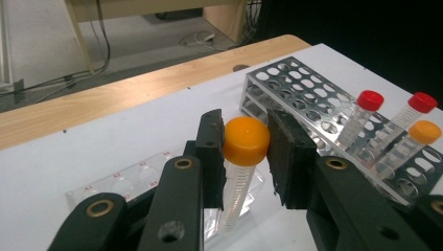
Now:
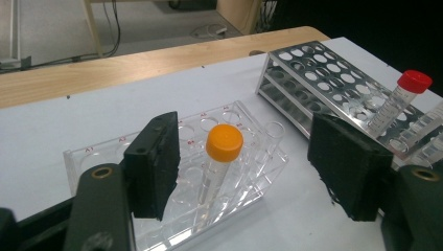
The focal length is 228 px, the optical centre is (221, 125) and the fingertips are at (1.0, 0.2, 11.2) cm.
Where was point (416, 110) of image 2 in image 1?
[382, 117]
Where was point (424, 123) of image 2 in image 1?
[389, 130]
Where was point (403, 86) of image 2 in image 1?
[361, 105]
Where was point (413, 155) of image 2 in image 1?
[377, 163]
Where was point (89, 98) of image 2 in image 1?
[84, 131]
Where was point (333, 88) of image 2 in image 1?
[307, 104]
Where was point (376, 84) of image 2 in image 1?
[347, 95]
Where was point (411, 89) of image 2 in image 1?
[368, 108]
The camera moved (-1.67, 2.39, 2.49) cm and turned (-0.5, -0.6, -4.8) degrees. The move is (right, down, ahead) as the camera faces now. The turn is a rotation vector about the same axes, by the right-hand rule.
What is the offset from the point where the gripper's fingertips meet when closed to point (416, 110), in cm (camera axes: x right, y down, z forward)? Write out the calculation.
In image 1: (382, 117)
Lens distortion: small
With the camera's turn undone = (382, 117) rotated by (0.5, 0.6, 4.8) degrees = (386, 129)
Parallax in x = 386 − 416 = -30 px
Pixels from centre = 386 − 221 = 165 px
Depth = (focal length × move right − pixels from centre × move ahead) ÷ parallax = (228 × (-1.67) − 165 × 2.49) ÷ (-30) = (-380.76 − 410.85) ÷ (-30) = -791.61 ÷ (-30) = 26.4 cm
Right of the camera ≈ 22.9 cm
Down from the camera ≈ -1.8 cm
Offset = (right, down, depth) − fingertips = (22.9, -1.8, 26.4) − (1.0, 0.2, 11.2) = (21.9, -2.0, 15.2) cm
Between the fingers? no
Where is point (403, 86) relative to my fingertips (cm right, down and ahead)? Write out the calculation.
In image 1: (361, 105)
Lens distortion: small
With the camera's turn undone = (361, 105) rotated by (0.5, 0.6, 4.8) degrees = (366, 115)
Parallax in x = 366 − 403 = -37 px
Pixels from centre = 366 − 221 = 145 px
Depth = (focal length × move right − pixels from centre × move ahead) ÷ parallax = (228 × (-1.67) − 145 × 2.49) ÷ (-37) = (-380.76 − 361.05) ÷ (-37) = -741.81 ÷ (-37) = 20.0 cm
Right of the camera ≈ 16.2 cm
Down from the camera ≈ -3.5 cm
Offset = (right, down, depth) − fingertips = (16.2, -3.5, 20.0) − (1.0, 0.2, 11.2) = (15.2, -3.7, 8.8) cm
Between the fingers? no
